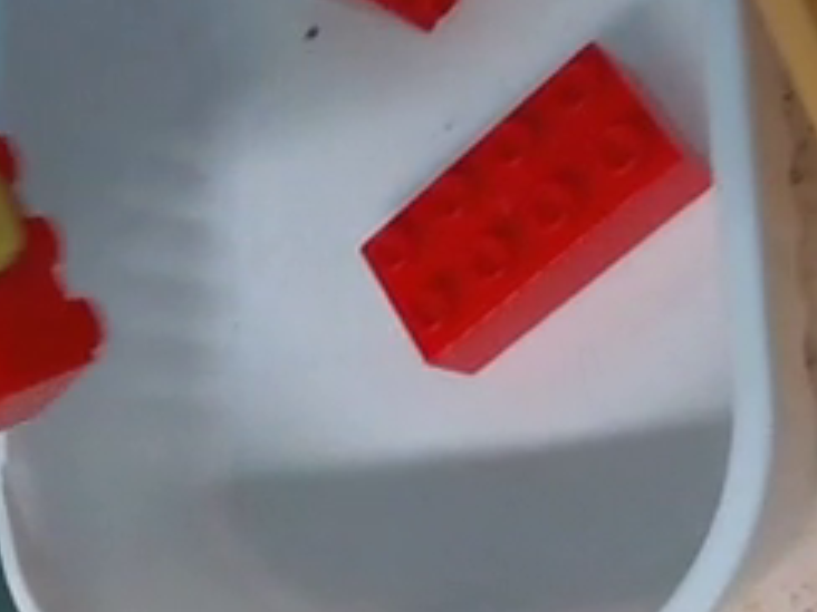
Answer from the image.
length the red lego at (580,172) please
Around 0.061 metres.
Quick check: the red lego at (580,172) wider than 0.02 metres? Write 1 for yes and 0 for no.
1
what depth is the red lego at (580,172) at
Around 0.248 metres.
